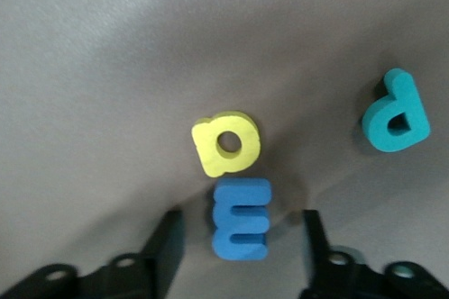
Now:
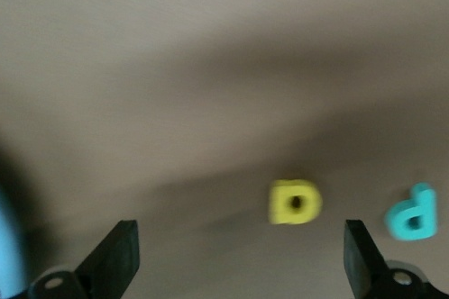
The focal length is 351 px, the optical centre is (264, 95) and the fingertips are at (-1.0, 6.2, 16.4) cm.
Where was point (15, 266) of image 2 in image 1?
out of view
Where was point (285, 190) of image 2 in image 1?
[206, 129]
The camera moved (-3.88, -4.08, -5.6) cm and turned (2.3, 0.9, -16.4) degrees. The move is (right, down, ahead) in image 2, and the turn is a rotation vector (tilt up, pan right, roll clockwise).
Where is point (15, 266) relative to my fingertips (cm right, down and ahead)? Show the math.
In image 1: out of view, so can't triangulate
Depth ≈ 17.1 cm
Right of the camera ≈ -12.3 cm
Down from the camera ≈ 8.4 cm
From the fingertips = (right, down, depth) - fingertips = (-12.3, 8.4, 17.1) - (-1.0, 6.2, 16.4) = (-11.3, 2.2, 0.7) cm
Between the fingers? no
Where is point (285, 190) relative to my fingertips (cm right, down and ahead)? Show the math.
In image 1: (206, 129)
Lens distortion: small
Without the rotation = (206, 129) rotated by (-2.3, -0.9, 16.4) degrees = (191, 125)
Shift in x = 191 - 285 = -94 px
Pixels from centre = 191 - 264 = -73 px
Depth = (focal length * move right - pixels from centre * move ahead) / shift = (351 * (-3.88) - (-73) * (-5.6)) / (-94) = (-1361.88 - 408.8) / (-94) = -1770.68 / (-94) = 18.8 cm
Right of the camera = (x - centre x) * depth / focal length = (285 - 264) * 18.8 / 351 = 1.1 cm
Down from the camera = (y - centre y) * depth / focal length = (190 - 95) * 18.8 / 351 = 5.1 cm
From the fingertips = (right, down, depth) - fingertips = (1.1, 5.1, 18.8) - (-1.0, 6.2, 16.4) = (2.1, -1.1, 2.4) cm
Between the fingers? no
